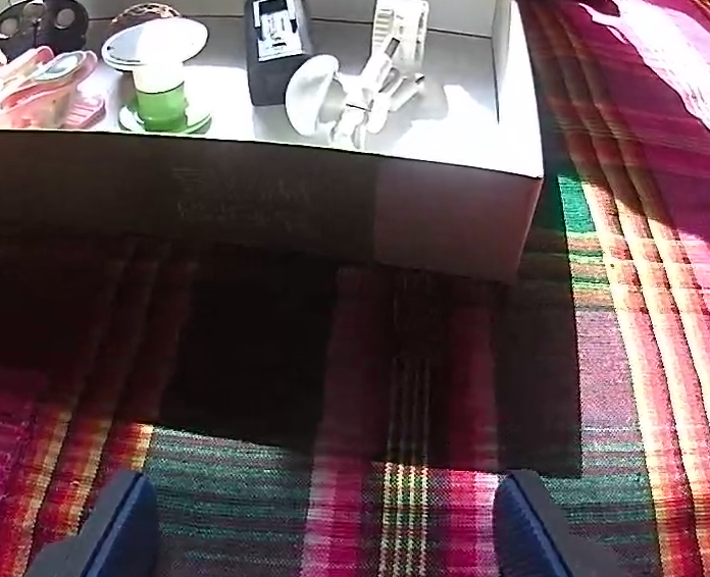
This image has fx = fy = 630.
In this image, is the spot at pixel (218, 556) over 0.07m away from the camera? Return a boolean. true
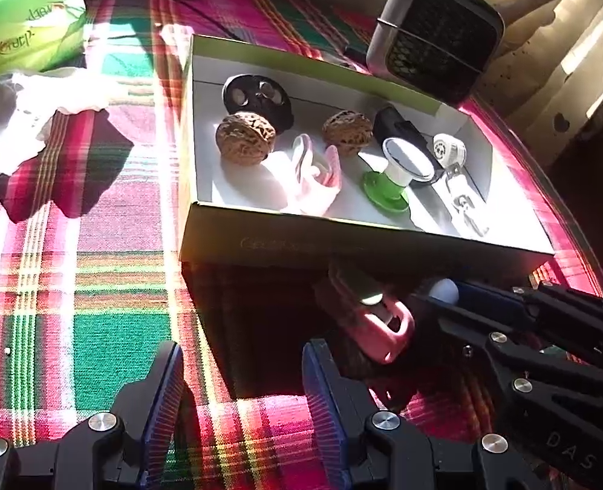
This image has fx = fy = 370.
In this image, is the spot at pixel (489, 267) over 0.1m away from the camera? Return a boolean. true
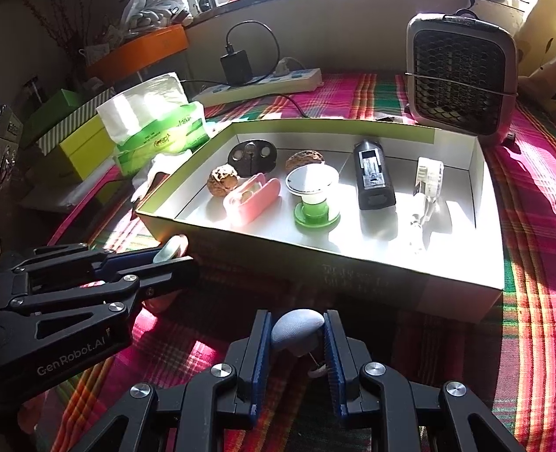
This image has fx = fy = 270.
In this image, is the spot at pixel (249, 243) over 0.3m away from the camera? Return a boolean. false
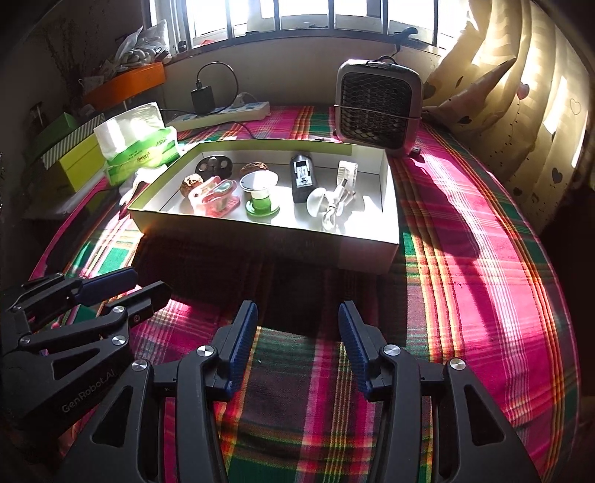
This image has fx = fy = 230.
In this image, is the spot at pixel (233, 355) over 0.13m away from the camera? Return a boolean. false
